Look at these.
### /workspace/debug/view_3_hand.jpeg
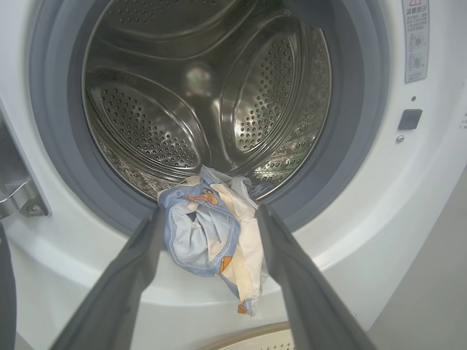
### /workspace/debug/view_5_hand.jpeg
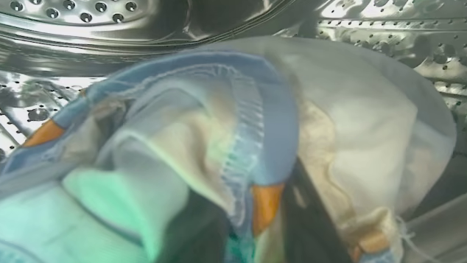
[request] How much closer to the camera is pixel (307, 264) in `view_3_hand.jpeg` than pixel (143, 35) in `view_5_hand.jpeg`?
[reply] 24.6 cm.
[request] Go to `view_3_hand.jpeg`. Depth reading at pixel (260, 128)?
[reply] Approximately 61.8 cm.
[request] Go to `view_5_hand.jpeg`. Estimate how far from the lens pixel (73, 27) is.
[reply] Approximately 30.0 cm.
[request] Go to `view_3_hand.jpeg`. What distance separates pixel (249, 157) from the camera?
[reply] Approximately 64.5 cm.
